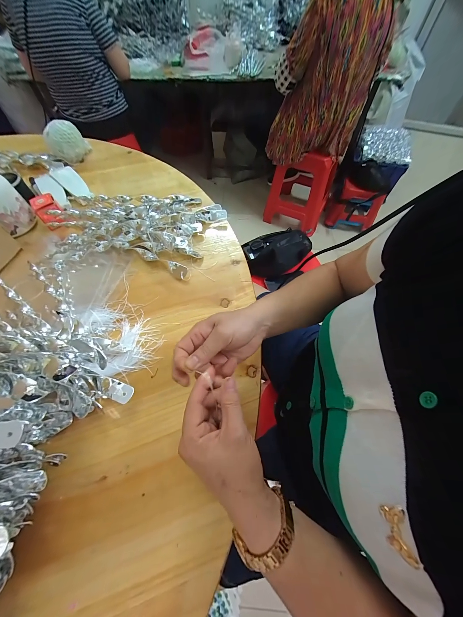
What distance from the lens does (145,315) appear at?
397 millimetres

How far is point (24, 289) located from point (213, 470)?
0.48 m

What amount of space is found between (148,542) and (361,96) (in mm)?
1597

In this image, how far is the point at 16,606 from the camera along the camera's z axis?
234 mm

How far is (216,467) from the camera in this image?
19.1 cm

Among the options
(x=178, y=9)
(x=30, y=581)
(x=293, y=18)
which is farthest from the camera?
(x=293, y=18)

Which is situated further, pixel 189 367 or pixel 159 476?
pixel 159 476

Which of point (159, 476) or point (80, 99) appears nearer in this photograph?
point (159, 476)

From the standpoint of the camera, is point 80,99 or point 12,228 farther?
point 80,99

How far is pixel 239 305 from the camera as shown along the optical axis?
1.338 feet

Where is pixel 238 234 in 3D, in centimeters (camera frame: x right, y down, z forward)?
(4.9, -51.8, 155.0)

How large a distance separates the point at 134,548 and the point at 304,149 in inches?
57.74

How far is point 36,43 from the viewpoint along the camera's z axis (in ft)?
2.73

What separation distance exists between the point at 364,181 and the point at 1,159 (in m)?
1.58

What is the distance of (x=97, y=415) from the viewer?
320 mm

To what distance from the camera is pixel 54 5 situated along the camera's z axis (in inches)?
30.94

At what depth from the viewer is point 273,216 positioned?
1478 mm

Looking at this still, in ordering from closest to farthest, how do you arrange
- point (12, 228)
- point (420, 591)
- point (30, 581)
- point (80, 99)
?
point (420, 591) < point (30, 581) < point (12, 228) < point (80, 99)

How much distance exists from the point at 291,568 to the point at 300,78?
57.11 inches

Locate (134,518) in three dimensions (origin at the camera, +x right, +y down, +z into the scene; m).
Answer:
(-0.117, 0.253, 0.268)

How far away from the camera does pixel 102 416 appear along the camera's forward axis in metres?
0.32

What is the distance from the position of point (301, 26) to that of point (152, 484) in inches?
56.11

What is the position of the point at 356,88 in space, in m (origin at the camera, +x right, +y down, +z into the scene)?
(0.536, -0.943, 0.948)
